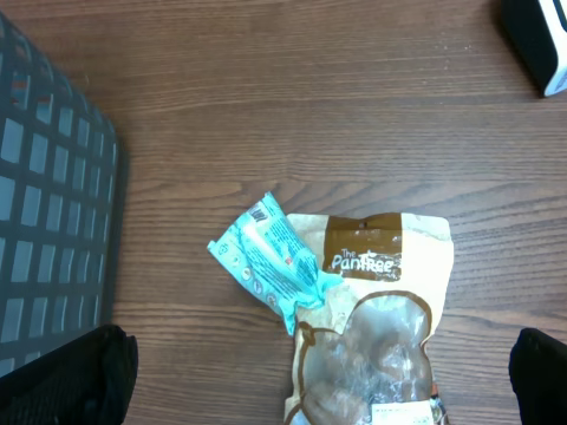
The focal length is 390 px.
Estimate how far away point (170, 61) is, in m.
0.425
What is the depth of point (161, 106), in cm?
41.5
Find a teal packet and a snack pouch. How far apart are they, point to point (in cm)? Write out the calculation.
Teal packet: pixel (260, 252), depth ≈ 33.5 cm
Snack pouch: pixel (363, 371), depth ≈ 31.3 cm
Difference across the image ≈ 12.9 cm
Depth difference = 33.5 - 31.3 = 2.2 cm
Distance = √(difference across the image² + depth difference²) = √(12.9² + 2.2²) = 13.1 cm
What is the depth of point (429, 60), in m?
0.397
